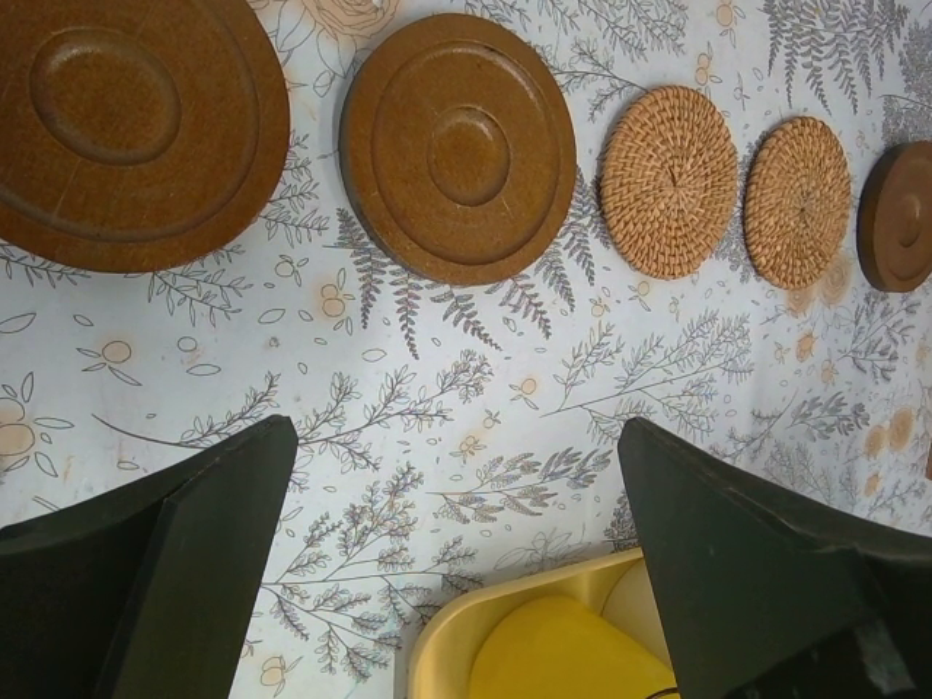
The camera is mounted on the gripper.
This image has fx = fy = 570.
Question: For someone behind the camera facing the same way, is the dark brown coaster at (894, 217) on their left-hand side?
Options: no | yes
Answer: no

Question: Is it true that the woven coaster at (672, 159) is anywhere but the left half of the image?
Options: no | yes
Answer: yes

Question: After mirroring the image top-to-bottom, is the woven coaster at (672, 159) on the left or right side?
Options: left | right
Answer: right

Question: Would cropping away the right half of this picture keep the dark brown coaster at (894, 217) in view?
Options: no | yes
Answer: no

